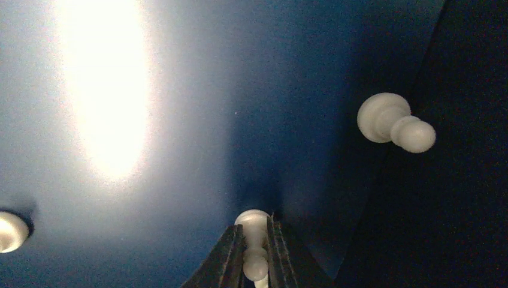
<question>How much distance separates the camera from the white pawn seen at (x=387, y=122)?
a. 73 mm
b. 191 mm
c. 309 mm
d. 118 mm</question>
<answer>a.</answer>
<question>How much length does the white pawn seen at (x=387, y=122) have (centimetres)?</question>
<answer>2.2 cm</answer>
